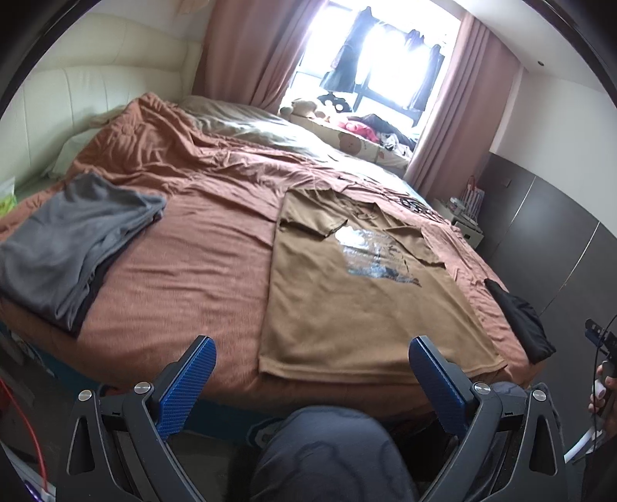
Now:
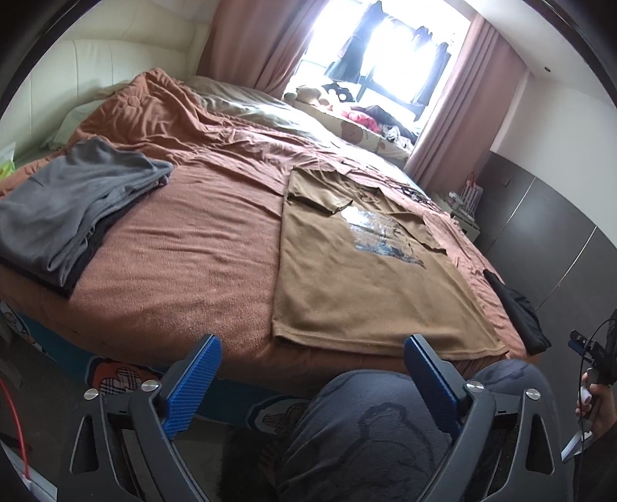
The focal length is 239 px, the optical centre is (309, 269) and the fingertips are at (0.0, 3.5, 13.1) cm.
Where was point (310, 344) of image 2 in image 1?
[294, 377]
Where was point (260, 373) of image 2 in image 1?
[250, 404]
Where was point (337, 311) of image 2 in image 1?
[323, 343]
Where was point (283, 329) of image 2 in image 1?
[269, 364]
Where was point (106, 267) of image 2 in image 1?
[108, 308]
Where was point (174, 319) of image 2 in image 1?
[170, 357]
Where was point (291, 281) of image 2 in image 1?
[279, 315]
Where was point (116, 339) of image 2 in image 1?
[121, 373]
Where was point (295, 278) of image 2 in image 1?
[282, 312]
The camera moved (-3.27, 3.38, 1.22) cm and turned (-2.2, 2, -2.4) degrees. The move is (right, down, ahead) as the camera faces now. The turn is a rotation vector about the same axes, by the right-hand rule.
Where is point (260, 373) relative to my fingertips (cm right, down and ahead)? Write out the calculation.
In image 1: (250, 404)
Lens distortion: too large to triangulate
Depth ~ 23.6 cm
Right of the camera ~ -5.4 cm
Down from the camera ~ 11.3 cm
From the fingertips = (right, down, depth) - fingertips = (-5.4, 11.3, 23.6) - (0.0, 3.5, 13.1) = (-5.4, 7.8, 10.5) cm
Would closing now pinch that exact spot? no
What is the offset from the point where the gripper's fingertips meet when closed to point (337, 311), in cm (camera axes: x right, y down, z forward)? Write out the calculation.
In image 1: (323, 343)
Lens distortion: small
Corrected for the turn = (323, 343) rotated by (2.2, -2, 2.4) degrees = (312, 333)
Disparity in x = 312 - 337 = -25 px
Pixels from centre = 312 - 309 = 3 px
Depth = (focal length * move right - pixels from centre * move ahead) / disparity = (239 * (-3.27) - 3 * 1.22) / (-25) = (-781.53 - 3.66) / (-25) = -785.19 / (-25) = 31.4 cm
Right of the camera ~ 3.7 cm
Down from the camera ~ 5.7 cm
From the fingertips = (right, down, depth) - fingertips = (3.7, 5.7, 31.4) - (0.0, 3.5, 13.1) = (3.7, 2.2, 18.3) cm
Would closing now pinch that exact spot? no
